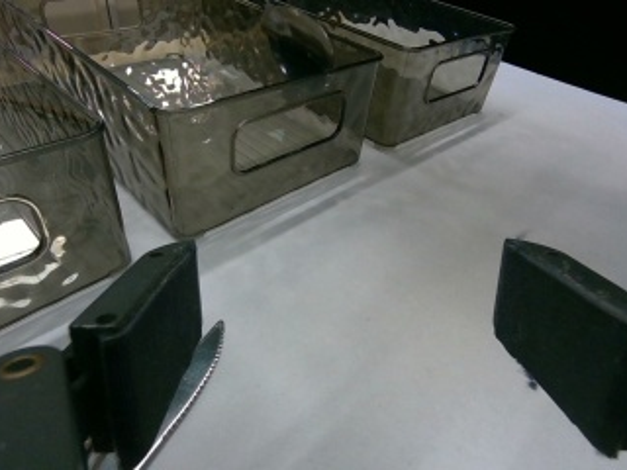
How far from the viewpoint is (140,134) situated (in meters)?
0.207

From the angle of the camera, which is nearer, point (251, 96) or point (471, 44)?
point (251, 96)

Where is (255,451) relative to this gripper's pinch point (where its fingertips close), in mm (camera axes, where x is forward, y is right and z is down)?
(40, -31, 71)

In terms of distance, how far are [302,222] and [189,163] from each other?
7.9cm

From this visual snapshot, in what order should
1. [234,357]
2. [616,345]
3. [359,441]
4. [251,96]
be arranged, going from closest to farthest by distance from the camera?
[616,345] < [359,441] < [234,357] < [251,96]

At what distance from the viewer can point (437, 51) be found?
11.78 inches

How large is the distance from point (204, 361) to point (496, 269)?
0.541 ft

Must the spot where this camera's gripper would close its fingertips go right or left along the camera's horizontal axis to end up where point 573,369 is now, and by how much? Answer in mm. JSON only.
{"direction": "right", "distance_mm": 37}

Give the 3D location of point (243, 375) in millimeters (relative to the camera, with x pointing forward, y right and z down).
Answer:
(176, -29, 58)

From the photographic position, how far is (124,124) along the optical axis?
215mm

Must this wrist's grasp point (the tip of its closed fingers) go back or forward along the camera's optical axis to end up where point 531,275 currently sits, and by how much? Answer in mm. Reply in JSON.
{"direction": "back", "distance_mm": 29}

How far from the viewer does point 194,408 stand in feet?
0.535

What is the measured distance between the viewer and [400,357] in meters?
0.190

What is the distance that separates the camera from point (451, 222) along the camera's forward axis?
269mm

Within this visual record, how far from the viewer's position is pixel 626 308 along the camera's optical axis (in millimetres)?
68

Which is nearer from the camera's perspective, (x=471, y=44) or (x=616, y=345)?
(x=616, y=345)

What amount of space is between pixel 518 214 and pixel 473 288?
0.288 feet

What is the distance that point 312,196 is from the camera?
0.902 ft

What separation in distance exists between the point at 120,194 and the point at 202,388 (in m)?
0.143

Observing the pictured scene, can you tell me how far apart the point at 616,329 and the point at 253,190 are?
20.0 cm

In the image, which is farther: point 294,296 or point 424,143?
point 424,143

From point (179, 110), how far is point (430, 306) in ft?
0.494

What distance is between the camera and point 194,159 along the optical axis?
0.204m

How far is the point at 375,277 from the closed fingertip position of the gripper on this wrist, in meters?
0.116

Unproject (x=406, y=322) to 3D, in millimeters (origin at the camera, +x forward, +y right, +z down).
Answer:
(205, 45, 42)

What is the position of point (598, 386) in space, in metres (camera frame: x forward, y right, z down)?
(0.071, 0.048, 0.026)

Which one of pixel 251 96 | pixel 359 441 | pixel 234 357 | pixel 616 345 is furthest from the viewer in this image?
pixel 251 96
